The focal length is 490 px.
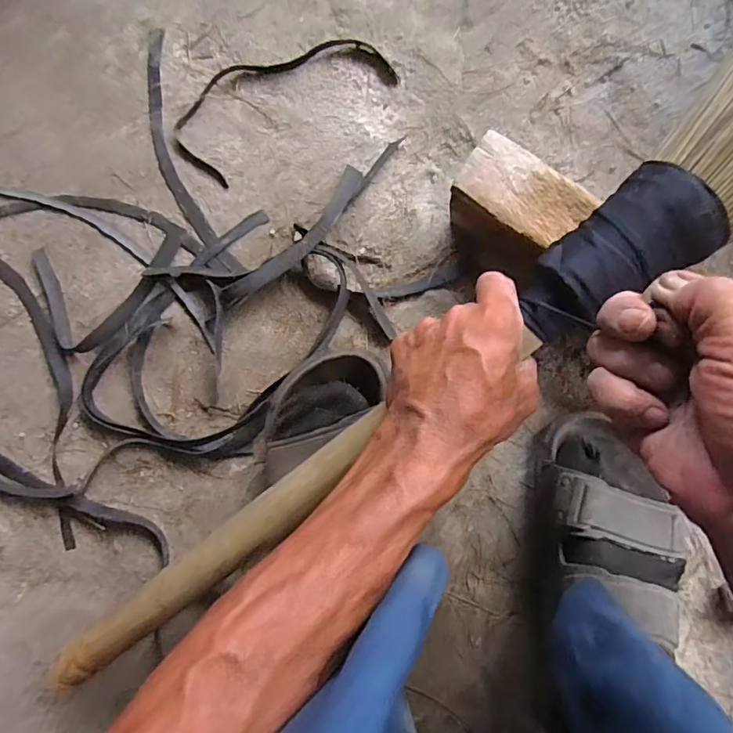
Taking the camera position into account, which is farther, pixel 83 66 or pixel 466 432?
pixel 83 66

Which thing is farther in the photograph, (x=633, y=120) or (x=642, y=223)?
(x=633, y=120)

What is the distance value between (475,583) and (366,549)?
0.248 m

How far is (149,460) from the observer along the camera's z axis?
1.602 feet

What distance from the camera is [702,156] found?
29.1 centimetres

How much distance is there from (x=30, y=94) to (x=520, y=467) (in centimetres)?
61.1

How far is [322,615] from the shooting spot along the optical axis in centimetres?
23.3

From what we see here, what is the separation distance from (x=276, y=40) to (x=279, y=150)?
0.352 feet

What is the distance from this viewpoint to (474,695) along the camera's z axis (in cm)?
45.0

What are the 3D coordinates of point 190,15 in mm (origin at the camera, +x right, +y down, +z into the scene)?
(-173, -346, 485)

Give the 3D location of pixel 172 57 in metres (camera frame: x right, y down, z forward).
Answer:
(-0.191, -0.304, 0.485)

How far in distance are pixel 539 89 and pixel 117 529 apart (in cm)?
58.0

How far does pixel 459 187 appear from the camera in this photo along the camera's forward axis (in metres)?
0.377

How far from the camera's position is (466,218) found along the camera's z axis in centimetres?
43.7

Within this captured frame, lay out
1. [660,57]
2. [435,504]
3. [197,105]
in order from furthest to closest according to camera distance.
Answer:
[197,105]
[660,57]
[435,504]

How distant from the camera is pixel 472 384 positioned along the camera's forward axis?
0.295 metres

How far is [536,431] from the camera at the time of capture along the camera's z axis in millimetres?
446

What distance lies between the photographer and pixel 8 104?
50.3 cm

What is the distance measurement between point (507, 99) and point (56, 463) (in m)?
0.560

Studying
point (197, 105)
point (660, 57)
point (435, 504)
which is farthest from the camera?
point (197, 105)

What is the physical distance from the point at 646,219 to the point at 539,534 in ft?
0.936

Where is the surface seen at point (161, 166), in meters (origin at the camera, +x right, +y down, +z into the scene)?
(-0.201, -0.197, 0.484)

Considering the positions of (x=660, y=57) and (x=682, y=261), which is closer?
(x=682, y=261)
